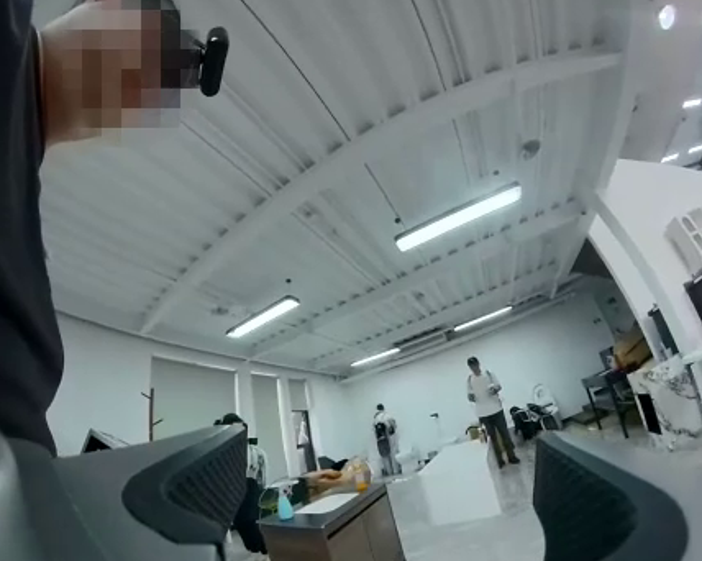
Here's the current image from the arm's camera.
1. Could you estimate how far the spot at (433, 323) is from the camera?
Somewhere near 177.7 inches.
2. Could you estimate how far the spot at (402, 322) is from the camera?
Somewhere near 181.6 inches.
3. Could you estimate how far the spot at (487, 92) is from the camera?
Somewhere near 48.0 inches.
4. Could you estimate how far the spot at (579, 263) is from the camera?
Somewhere near 125.7 inches.
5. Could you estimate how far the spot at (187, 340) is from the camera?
Somewhere near 129.7 inches.
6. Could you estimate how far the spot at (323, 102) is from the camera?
Somewhere near 54.8 inches.
